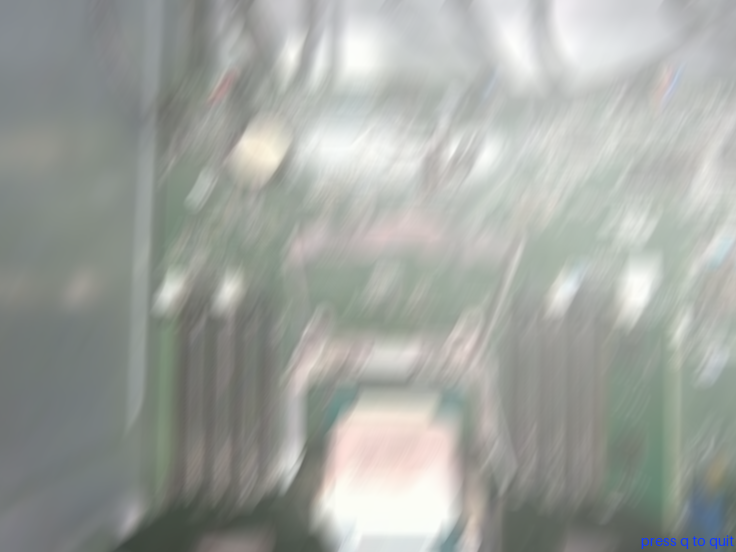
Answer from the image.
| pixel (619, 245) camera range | 17.3 centimetres |
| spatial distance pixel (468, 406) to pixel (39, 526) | 13.5 centimetres |
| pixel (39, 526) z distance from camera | 11.9 centimetres |
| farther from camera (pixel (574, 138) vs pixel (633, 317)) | pixel (574, 138) |
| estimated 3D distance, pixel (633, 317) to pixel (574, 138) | 7.2 centimetres |
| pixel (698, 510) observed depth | 16.4 centimetres |
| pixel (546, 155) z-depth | 17.6 centimetres |
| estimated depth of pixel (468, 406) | 16.9 centimetres |
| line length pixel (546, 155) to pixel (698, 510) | 14.1 centimetres |
